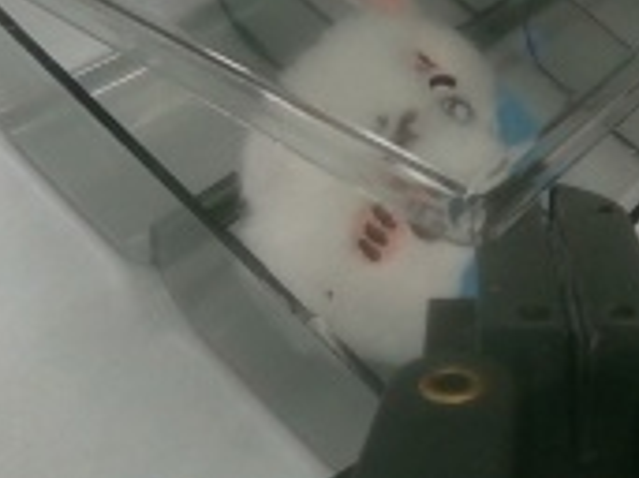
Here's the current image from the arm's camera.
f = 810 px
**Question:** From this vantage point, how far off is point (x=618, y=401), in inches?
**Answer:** 2.7 in

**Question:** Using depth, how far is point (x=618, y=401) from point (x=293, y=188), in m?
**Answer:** 0.087 m

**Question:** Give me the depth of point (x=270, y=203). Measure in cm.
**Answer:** 14.6 cm

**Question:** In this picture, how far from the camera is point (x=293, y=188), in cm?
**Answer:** 14.7 cm

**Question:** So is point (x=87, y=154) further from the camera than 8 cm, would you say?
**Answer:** Yes

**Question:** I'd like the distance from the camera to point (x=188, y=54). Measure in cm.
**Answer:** 11.9 cm

